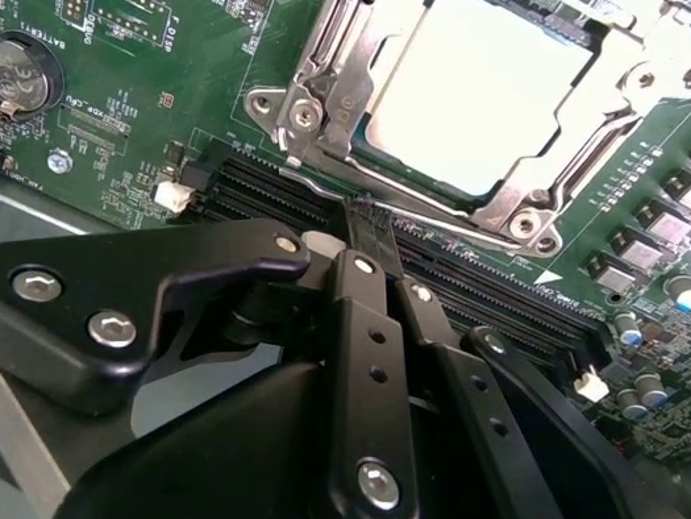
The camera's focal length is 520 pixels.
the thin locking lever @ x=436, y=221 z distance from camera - 15.6 cm
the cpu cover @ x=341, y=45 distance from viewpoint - 12.8 cm
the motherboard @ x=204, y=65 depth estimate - 13.9 cm
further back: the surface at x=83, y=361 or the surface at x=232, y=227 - the surface at x=232, y=227
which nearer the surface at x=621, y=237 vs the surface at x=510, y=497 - the surface at x=510, y=497
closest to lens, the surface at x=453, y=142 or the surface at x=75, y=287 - the surface at x=75, y=287
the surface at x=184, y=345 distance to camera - 10.1 cm
